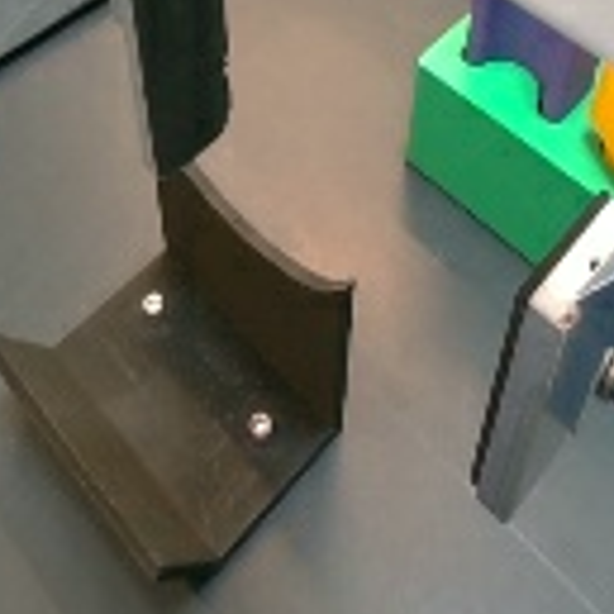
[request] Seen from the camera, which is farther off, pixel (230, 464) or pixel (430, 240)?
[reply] Pixel (430, 240)
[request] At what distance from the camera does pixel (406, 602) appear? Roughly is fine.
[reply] About 12 inches
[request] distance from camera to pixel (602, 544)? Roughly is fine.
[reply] About 12 inches
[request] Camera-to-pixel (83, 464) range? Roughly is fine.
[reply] About 11 inches
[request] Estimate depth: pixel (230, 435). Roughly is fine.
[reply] About 13 inches
